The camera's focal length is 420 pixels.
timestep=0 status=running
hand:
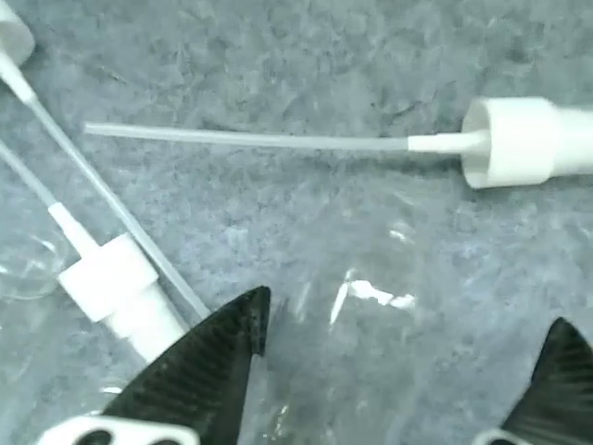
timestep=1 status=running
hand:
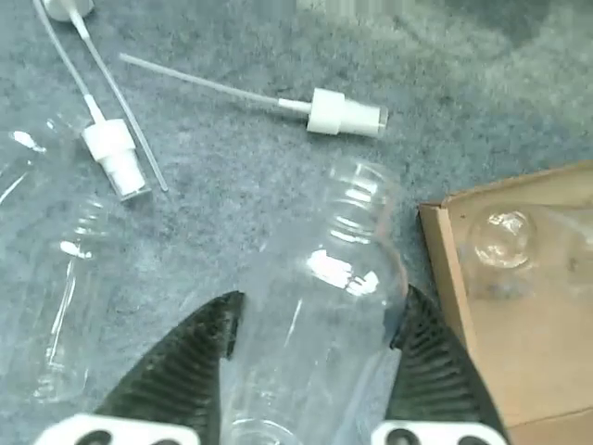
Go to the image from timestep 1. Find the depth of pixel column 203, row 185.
Roughly 23.9 centimetres

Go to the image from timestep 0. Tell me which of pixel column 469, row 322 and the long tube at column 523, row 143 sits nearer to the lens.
The long tube at column 523, row 143

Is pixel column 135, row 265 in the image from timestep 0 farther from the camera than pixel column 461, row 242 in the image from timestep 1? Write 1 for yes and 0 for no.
0

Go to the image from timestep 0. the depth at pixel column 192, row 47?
Roughly 12.2 centimetres

